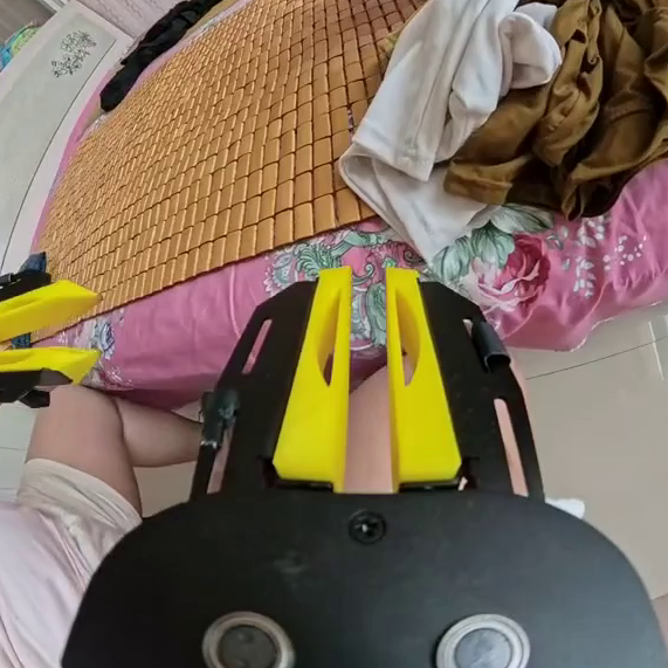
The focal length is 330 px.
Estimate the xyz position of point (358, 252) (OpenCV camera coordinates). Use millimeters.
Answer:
(21, -72, 283)

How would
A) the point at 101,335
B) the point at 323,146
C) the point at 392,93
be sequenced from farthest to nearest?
the point at 101,335, the point at 323,146, the point at 392,93

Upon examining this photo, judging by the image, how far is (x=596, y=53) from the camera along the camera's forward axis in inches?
4.89

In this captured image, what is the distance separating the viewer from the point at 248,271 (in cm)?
34.1

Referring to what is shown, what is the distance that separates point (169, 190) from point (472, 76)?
0.475m

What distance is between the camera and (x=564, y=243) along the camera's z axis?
0.671ft

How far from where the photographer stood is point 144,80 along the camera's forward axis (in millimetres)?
776

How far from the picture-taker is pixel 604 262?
195 millimetres

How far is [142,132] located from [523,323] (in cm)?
85.0

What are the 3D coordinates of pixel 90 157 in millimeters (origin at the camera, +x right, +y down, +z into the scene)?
(-818, -518, 805)

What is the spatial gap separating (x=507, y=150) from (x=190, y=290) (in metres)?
0.367

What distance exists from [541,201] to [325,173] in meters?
0.210

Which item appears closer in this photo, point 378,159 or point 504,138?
point 504,138

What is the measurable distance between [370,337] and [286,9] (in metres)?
0.702

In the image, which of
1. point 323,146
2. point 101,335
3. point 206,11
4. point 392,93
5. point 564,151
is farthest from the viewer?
point 206,11

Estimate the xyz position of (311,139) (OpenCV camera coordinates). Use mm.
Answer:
(-30, -217, 328)

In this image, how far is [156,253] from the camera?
434 millimetres

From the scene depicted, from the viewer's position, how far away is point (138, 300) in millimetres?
440

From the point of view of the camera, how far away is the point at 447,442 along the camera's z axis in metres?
0.066

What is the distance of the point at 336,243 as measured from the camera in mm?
295

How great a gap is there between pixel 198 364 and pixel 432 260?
30.0 cm

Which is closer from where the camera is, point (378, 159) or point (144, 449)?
point (378, 159)

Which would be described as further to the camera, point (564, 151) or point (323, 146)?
point (323, 146)
